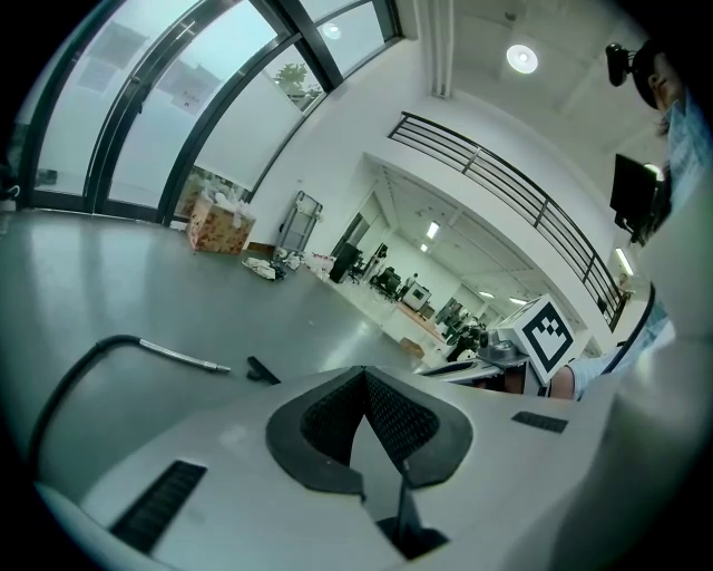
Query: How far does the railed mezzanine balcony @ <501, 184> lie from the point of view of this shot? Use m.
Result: ~2.06 m
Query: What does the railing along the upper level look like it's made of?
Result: It looks like it is made of dark metal bars.
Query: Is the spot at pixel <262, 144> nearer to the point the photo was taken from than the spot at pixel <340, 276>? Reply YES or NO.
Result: YES
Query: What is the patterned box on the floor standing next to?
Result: The tall dark-framed windows
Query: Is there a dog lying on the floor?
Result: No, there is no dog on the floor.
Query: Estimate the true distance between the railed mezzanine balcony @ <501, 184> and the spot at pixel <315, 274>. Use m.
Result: ~3.68 m
